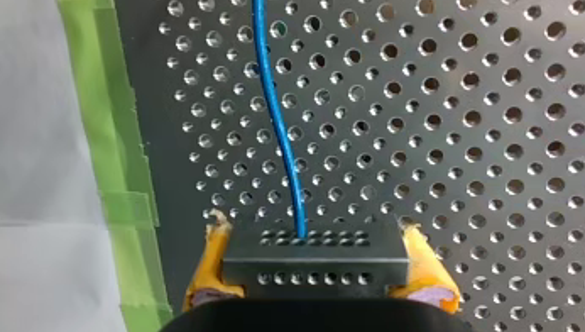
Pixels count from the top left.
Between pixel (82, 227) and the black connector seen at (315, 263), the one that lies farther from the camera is pixel (82, 227).
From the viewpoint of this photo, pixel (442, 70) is 268 millimetres away.
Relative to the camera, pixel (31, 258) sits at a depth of 412 millimetres.
